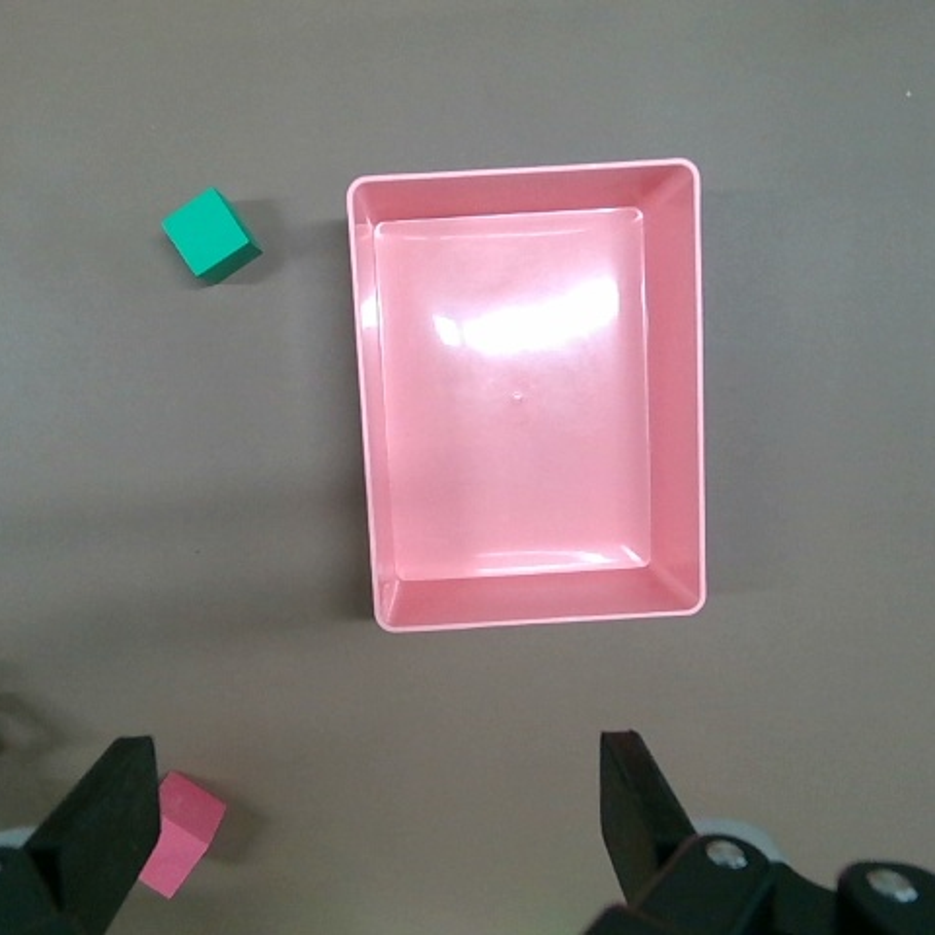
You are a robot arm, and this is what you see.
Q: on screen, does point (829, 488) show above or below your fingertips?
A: Above
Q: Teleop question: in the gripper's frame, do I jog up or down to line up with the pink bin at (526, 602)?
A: Down
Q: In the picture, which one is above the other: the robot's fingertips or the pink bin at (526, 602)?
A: The pink bin at (526, 602)
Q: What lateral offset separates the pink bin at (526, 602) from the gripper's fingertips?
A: Right 9.0 centimetres
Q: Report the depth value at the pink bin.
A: 58.6 centimetres
